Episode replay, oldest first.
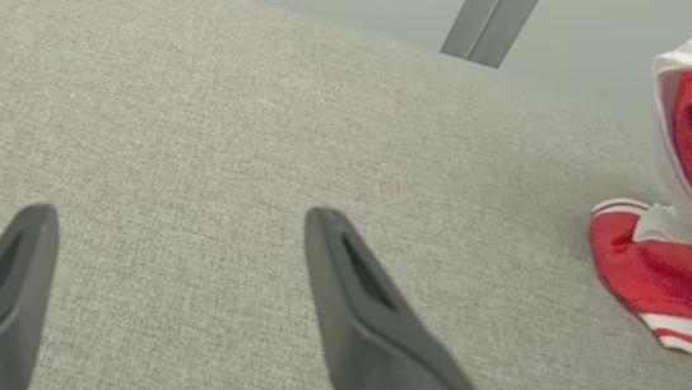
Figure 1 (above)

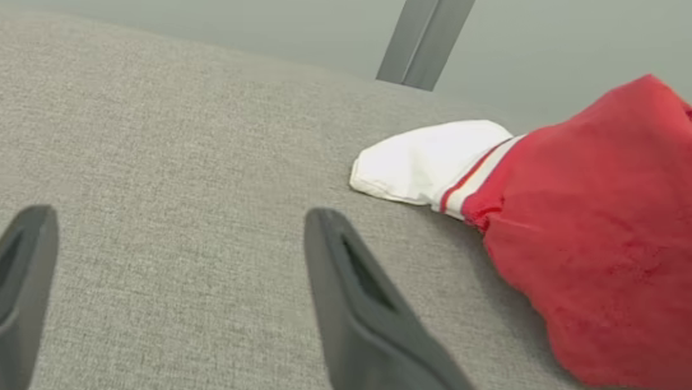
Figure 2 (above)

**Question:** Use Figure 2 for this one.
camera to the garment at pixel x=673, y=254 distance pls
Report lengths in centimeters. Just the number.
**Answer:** 26.3

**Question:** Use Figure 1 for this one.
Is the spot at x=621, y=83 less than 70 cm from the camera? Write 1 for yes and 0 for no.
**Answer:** 0

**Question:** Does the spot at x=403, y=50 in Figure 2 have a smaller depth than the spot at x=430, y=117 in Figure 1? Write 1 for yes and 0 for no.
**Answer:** 0

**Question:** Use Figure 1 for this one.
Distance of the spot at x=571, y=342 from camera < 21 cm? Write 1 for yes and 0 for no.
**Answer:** 0

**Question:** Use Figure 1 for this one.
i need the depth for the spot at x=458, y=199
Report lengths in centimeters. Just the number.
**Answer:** 32.1

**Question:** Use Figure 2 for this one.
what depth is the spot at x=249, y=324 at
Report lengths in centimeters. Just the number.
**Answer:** 24.2

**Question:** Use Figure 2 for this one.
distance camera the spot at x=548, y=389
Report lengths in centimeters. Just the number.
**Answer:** 27.1

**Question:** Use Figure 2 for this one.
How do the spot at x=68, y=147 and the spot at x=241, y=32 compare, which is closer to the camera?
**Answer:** spot at x=68, y=147

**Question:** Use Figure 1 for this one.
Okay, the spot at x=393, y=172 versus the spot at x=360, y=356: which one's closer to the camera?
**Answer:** spot at x=360, y=356

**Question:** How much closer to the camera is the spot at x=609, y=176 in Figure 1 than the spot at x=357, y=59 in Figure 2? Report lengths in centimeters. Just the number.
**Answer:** 41.6

